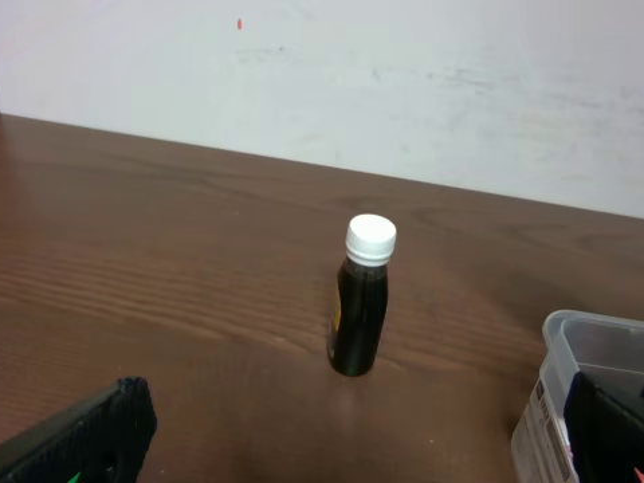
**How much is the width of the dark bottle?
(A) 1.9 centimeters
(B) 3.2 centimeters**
(B)

